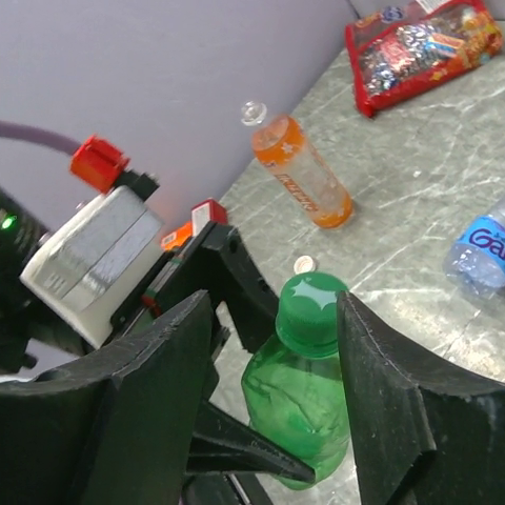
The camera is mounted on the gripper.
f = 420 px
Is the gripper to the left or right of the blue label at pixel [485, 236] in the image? left
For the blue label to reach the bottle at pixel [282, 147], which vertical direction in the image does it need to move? up
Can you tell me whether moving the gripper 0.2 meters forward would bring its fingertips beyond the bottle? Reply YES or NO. NO.
